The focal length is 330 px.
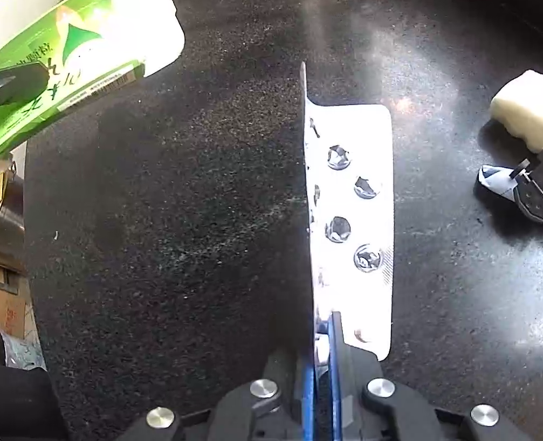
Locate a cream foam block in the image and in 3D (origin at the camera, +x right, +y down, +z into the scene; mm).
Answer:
(532, 111), at (147, -68, 140)

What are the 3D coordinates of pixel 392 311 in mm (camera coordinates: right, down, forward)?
(58, 44, 148)

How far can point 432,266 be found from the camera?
0.151m

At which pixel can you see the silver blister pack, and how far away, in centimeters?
(351,213), 12.7 centimeters

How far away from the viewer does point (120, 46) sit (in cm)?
13.3

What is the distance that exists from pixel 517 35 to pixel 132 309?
377 mm

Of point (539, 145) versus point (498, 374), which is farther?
point (539, 145)

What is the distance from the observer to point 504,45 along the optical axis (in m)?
0.200

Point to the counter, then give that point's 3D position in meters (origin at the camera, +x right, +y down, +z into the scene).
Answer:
(184, 241), at (-0.053, 0.012, 0.195)

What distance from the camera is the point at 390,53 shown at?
0.219 metres

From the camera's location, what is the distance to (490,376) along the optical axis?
12.1 cm

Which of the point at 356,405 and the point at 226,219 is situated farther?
the point at 226,219

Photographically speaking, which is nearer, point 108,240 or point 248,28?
point 108,240

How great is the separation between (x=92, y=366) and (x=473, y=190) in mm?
260

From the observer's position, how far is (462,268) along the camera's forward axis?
0.146 meters

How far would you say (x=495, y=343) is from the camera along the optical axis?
0.415ft

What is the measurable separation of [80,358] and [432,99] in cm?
29.5

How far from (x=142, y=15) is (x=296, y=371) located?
17.5 centimetres

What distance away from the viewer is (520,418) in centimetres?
10.6

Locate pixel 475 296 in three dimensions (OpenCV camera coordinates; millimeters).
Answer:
(100, 37, 139)
